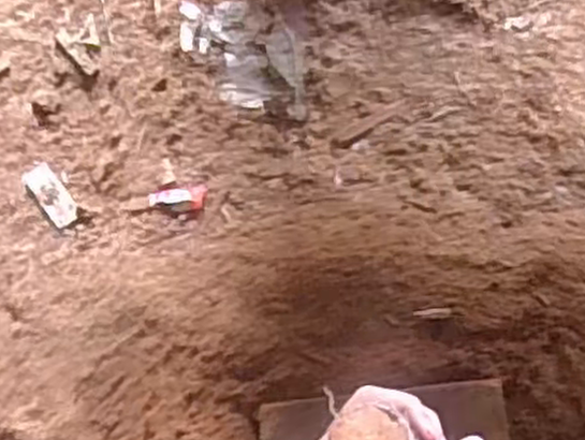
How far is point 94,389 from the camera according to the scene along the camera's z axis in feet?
2.21

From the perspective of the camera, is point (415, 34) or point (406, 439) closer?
point (406, 439)

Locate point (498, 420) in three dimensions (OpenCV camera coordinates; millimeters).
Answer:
(151, 147, 582)

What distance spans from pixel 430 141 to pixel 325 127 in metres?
0.09

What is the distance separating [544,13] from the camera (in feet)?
2.38

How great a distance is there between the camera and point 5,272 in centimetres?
73.2

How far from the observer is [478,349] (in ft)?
2.07

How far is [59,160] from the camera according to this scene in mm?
767

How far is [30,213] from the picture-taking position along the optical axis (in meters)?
0.75

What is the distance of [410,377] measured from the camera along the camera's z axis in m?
0.62

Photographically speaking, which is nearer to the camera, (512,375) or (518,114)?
(512,375)

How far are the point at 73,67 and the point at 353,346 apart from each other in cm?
37.4

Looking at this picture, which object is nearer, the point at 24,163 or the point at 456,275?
the point at 456,275

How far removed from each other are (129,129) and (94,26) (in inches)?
4.32

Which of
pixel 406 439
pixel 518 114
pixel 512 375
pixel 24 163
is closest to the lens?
pixel 406 439

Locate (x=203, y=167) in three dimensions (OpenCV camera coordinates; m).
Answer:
(-0.073, -0.043, 0.723)

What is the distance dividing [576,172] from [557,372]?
173 millimetres

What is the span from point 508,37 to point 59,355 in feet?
1.51

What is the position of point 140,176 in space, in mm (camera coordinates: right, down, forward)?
(-127, -36, 737)

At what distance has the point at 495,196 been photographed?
669 mm

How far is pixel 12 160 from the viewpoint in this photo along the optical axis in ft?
2.56

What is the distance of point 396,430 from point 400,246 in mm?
288

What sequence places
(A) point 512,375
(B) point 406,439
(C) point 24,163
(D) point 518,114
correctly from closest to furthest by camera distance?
1. (B) point 406,439
2. (A) point 512,375
3. (D) point 518,114
4. (C) point 24,163
